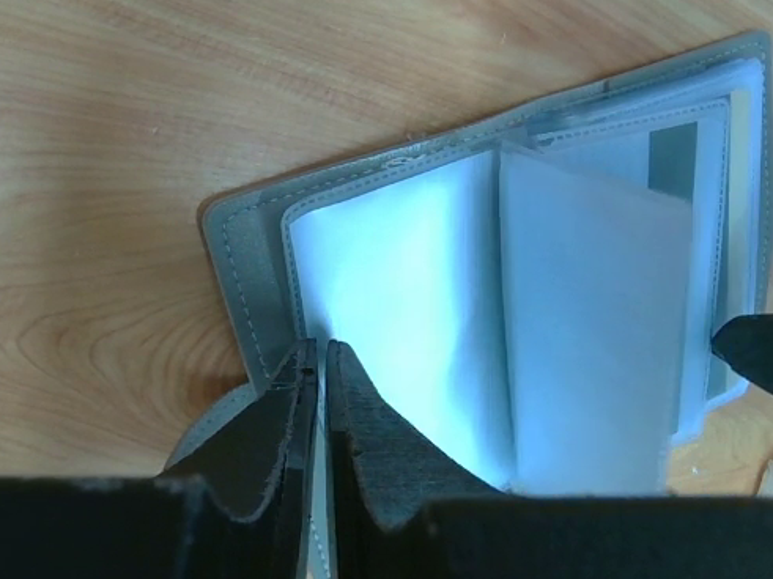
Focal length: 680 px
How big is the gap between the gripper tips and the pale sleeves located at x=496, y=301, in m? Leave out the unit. 0.047
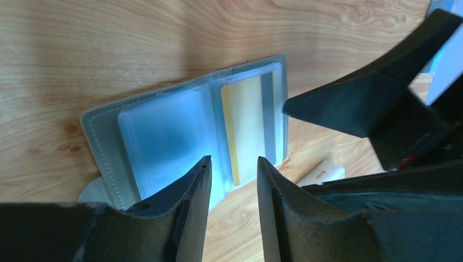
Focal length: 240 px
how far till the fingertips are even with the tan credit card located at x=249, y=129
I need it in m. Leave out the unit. 0.039
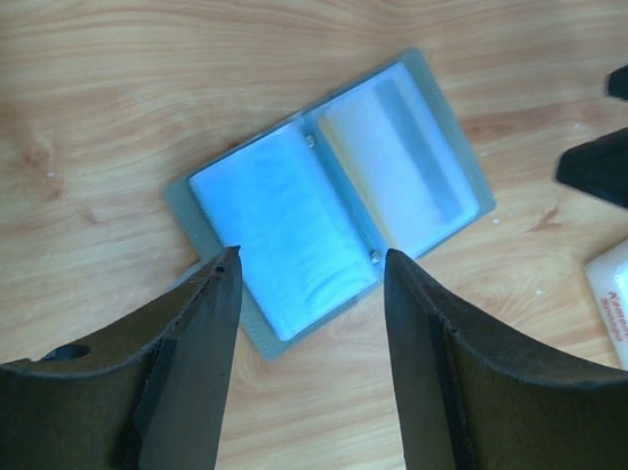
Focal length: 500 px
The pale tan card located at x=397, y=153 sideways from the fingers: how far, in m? right by 0.045
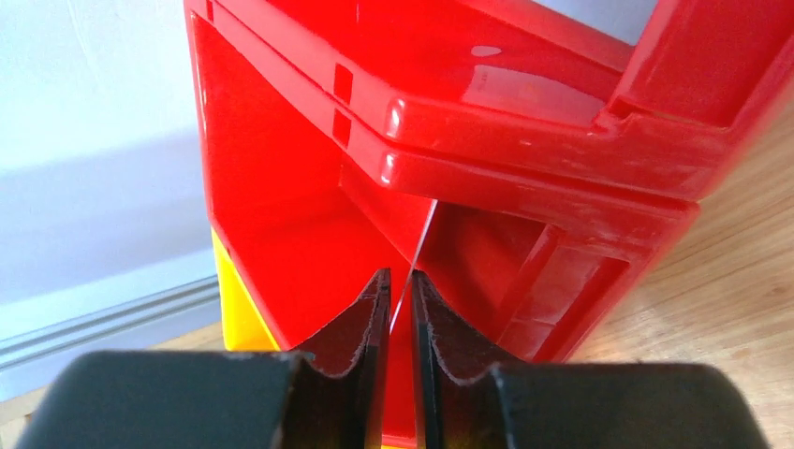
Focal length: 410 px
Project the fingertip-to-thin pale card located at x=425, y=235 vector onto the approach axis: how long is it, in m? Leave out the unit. 0.034
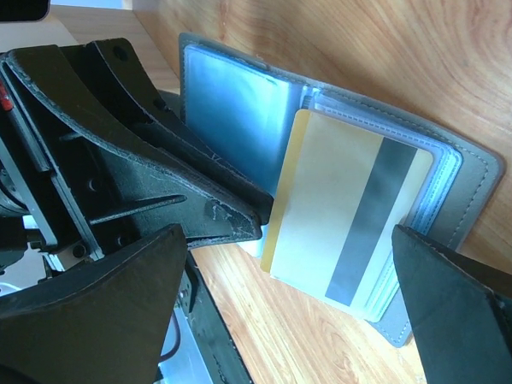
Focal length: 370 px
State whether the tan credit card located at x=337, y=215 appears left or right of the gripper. right
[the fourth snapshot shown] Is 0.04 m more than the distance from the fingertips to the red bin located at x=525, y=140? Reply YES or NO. NO
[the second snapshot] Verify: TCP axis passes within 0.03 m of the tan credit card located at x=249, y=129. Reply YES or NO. YES
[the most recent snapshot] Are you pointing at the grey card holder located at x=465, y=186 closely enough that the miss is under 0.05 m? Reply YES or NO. NO
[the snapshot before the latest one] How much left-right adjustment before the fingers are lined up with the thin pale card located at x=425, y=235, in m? right by 0.011
